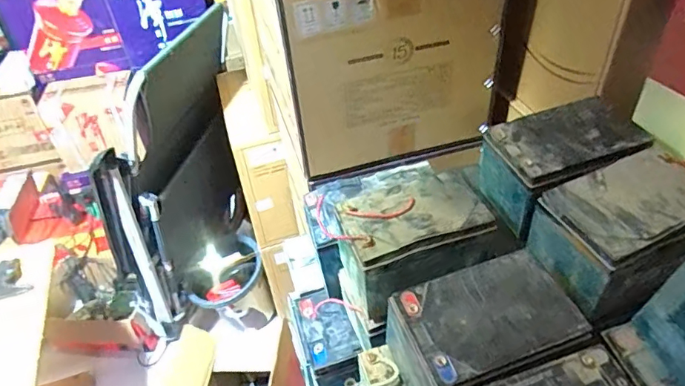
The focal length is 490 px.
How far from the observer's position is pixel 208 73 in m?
1.407

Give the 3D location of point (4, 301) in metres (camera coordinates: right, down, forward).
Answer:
(-0.803, 0.257, 1.162)

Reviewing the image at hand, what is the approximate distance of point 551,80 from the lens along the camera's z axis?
0.772 metres

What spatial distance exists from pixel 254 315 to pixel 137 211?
0.593 metres

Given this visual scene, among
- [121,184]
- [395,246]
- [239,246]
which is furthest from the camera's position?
[239,246]

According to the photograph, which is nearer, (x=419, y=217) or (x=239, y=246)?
(x=419, y=217)

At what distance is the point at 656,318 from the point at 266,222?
3.435 feet

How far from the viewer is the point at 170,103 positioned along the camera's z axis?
1.303m

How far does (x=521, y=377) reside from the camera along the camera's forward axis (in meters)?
0.396

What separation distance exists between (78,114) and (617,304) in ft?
5.816

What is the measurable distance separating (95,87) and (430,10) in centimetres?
151.4

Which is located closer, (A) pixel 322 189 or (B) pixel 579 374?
(B) pixel 579 374

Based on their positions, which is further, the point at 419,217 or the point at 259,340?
the point at 259,340

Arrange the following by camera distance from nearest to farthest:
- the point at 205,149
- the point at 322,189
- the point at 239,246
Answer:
1. the point at 322,189
2. the point at 205,149
3. the point at 239,246

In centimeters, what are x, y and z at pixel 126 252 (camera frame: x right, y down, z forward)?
(-55.6, 15.4, 125.8)

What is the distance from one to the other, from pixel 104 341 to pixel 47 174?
0.732 metres

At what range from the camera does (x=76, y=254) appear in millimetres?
1695

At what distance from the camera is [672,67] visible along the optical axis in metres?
0.512

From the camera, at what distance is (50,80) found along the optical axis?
5.799 ft

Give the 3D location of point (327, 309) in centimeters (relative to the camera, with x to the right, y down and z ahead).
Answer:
(-2.1, 16.0, 67.6)

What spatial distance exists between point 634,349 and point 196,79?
1.218 m

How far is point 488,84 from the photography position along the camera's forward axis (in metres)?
0.783

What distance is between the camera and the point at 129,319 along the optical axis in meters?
1.550
